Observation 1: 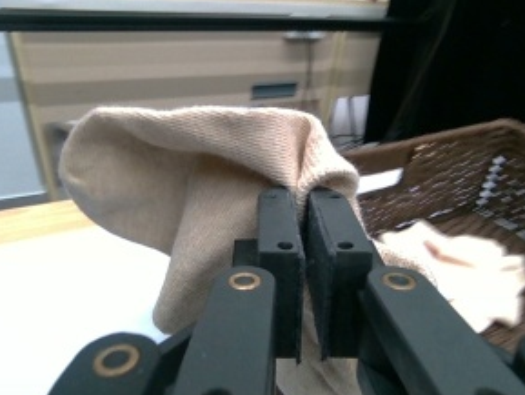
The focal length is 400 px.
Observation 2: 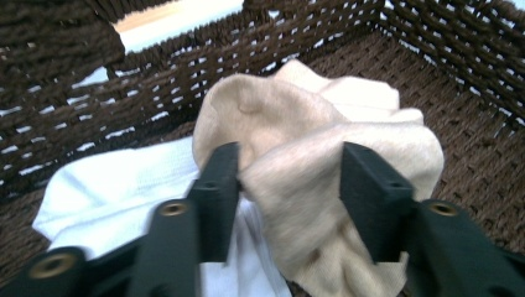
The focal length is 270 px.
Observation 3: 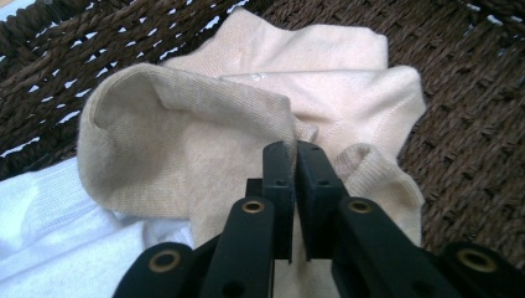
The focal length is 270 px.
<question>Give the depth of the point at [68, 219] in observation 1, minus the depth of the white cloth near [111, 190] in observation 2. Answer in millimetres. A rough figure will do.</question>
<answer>279 mm</answer>
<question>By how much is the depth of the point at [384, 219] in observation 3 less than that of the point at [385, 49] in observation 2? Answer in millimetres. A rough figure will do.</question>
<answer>181 mm</answer>
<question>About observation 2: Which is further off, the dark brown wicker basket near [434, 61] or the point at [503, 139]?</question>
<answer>the dark brown wicker basket near [434, 61]</answer>
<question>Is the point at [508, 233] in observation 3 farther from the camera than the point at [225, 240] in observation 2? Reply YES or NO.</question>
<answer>YES</answer>
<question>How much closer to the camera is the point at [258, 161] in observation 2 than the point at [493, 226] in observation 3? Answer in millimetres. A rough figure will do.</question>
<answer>42 mm</answer>
